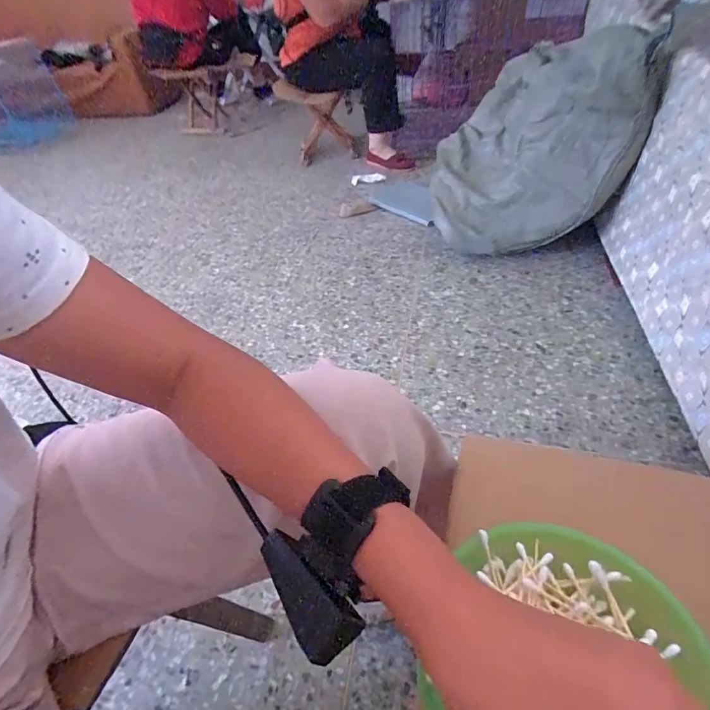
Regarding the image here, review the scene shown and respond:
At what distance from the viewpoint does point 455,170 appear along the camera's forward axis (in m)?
1.282

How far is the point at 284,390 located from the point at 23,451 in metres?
0.196

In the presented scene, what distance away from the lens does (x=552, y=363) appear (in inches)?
40.86

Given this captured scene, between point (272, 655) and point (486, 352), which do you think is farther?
point (486, 352)

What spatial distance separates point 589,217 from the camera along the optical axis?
123.7cm

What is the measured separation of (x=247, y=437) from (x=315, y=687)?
0.564 m

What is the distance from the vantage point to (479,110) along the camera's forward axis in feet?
4.274

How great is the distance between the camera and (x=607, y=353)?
1039mm

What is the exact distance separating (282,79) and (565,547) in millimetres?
2435

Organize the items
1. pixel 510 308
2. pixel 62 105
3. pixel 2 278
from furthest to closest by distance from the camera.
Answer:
1. pixel 62 105
2. pixel 510 308
3. pixel 2 278

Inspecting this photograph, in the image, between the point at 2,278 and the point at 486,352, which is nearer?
the point at 2,278

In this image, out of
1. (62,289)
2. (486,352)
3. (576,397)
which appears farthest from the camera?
(486,352)

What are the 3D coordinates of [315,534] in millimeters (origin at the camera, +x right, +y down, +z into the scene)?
(-22, 98, 226)

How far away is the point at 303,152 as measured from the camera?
1916mm

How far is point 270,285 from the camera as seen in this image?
136.5cm

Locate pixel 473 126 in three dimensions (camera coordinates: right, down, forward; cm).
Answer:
(39.2, -75.6, 137.4)

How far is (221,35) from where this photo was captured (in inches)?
89.46

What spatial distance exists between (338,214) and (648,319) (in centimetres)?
111.2

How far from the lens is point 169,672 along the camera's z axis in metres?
0.652

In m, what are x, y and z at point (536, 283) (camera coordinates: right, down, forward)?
(0.561, -0.221, 1.279)

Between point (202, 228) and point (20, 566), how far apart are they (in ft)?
4.921

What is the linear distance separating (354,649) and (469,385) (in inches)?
23.73

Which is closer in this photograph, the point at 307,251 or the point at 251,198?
the point at 307,251
